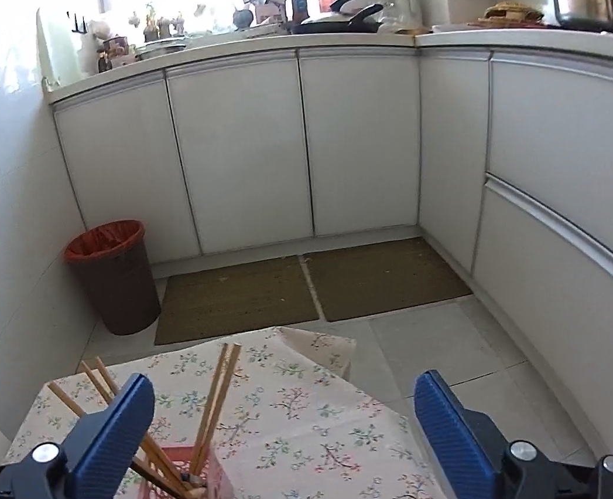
the point at [274, 421] depth (from camera) (mm)	437
lens-to-point at [391, 167] distance (mm)	1182
direct distance the point at [274, 421]–the point at [365, 373] (mm)	424
distance between the point at [391, 167] and the point at [343, 163] (mm)	170
the point at [337, 228] vs the point at [365, 373] nearer camera	point at [365, 373]
the point at [463, 424] distance from lens (mm)	78
